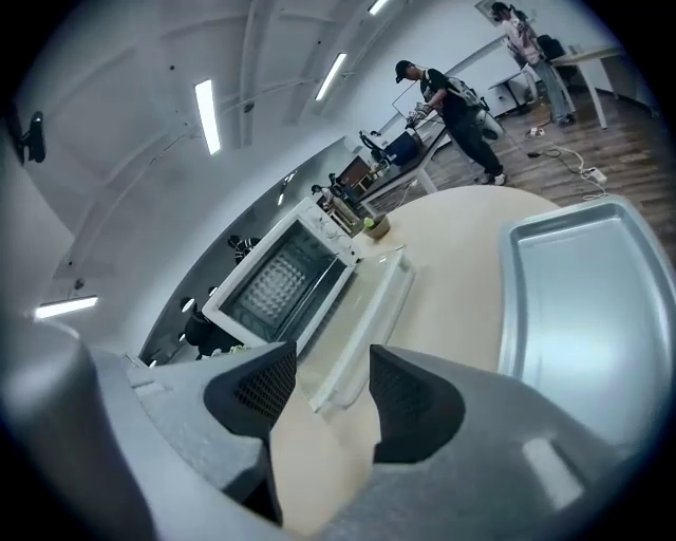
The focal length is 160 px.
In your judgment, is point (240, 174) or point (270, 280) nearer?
point (270, 280)

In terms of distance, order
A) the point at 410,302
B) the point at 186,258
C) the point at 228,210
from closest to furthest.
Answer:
the point at 410,302
the point at 186,258
the point at 228,210

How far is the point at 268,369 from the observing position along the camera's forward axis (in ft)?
0.212

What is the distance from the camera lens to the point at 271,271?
2.027ft

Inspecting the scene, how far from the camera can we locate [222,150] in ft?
8.657

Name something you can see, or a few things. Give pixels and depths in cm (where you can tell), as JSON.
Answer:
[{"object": "wire grid", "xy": [264, 278]}, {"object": "oven", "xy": [316, 228], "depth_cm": 45.4}]

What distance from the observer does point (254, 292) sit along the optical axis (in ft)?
1.884

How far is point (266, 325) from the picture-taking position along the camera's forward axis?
0.570 metres

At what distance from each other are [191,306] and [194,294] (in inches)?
152.06

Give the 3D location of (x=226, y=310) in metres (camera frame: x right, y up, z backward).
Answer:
(-0.268, -0.107, -0.344)

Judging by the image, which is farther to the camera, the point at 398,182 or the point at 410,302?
the point at 398,182

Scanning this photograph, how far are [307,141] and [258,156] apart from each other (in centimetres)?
153.0

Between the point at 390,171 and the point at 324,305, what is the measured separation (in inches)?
60.99

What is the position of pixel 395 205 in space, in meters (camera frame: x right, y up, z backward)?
(1.227, 1.243, -2.977)

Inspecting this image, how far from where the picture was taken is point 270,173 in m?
3.319

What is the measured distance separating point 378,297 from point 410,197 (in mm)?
3105

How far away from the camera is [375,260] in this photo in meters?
0.465

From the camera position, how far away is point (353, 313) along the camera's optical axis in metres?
0.366
